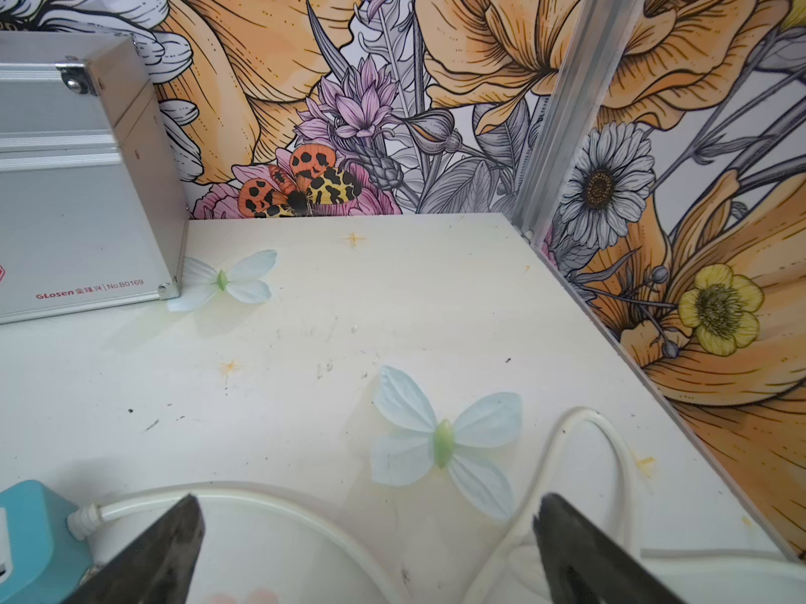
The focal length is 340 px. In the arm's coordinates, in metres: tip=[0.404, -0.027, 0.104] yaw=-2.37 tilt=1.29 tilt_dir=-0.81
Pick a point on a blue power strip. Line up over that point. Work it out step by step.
Blue power strip: at (4, 554)
Where the gripper would land: (364, 591)
Error right in the picture ~ -0.157 m
Error up in the picture ~ 0.005 m
Picture right, in the arm's axes = (cos(yaw), sin(yaw)) = (cos(-2.37), sin(-2.37)) = (-0.717, -0.697)
Picture up, in the arm's axes = (-sin(yaw), cos(yaw)) = (0.697, -0.717)
Move = error right * picture right + error up * picture up = -0.157 * (-0.717, -0.697) + 0.005 * (0.697, -0.717) = (0.116, 0.106) m
New position = tip + move = (0.404, -0.027) + (0.116, 0.106) = (0.520, 0.079) m
Distance to move = sqrt(0.116**2 + 0.106**2) = 0.157 m
Lined up to begin with (within 0.02 m)? 0.157 >= 0.02, so no
